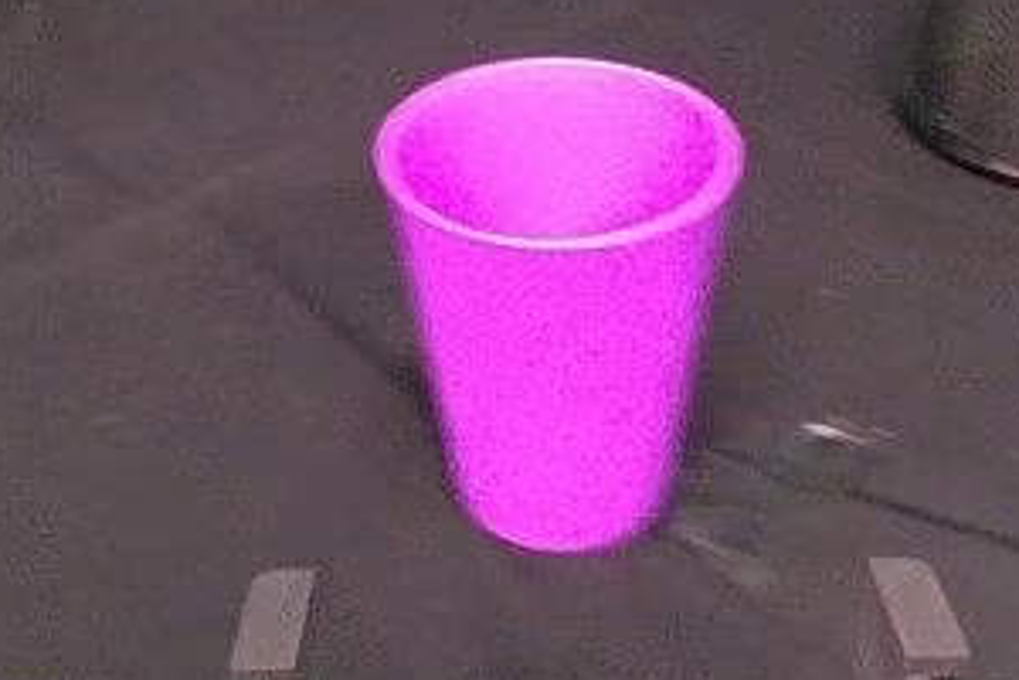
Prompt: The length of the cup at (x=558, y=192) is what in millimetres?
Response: Roughly 95 mm at its longest.

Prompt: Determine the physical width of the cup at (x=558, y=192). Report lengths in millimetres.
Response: It's about 54 mm across.

